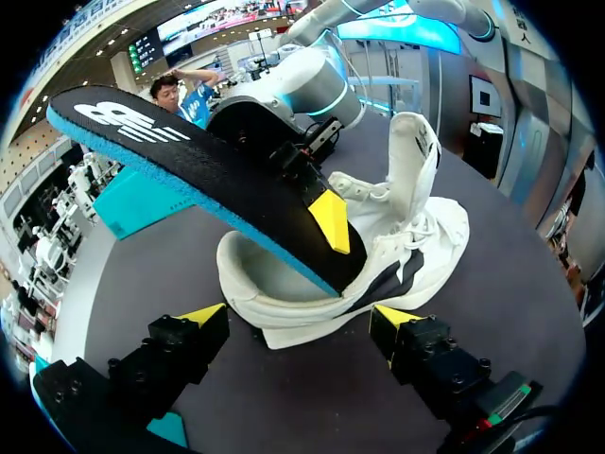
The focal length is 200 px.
- Along the optical axis, what's the offset from the point at [321, 257] to the point at [369, 195], in cm? Reply in plain English.
- About 5.7 cm further away.
- Find the depth of the point at [362, 253]. Use cm. Reply in plain English.
- The camera is 15.3 cm from the point at [362, 253].
- Which is closest to the camera between the point at [382, 94] and the point at [223, 357]? Reply in plain English.
- The point at [223, 357] is in front.
- Length of the straight line joining the point at [223, 357] and the point at [369, 195], in cm? Reply in plain English.
- ~22.9 cm
- I want to know how far the point at [333, 129] is from the camera. Use cm. Reply in plain English.
- It's about 16.3 cm away.
